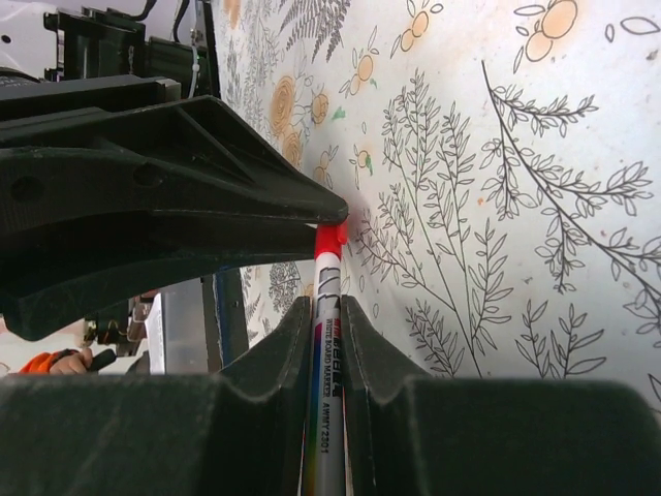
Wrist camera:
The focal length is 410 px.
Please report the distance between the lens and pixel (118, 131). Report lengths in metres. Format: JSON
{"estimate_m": 0.137}
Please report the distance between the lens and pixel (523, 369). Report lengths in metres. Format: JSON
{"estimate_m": 0.114}
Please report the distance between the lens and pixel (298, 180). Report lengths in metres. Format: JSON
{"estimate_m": 0.174}
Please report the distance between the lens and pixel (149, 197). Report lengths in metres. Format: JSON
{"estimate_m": 0.134}
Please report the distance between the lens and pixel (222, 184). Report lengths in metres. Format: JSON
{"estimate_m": 0.144}
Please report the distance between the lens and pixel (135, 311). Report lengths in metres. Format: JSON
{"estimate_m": 0.844}
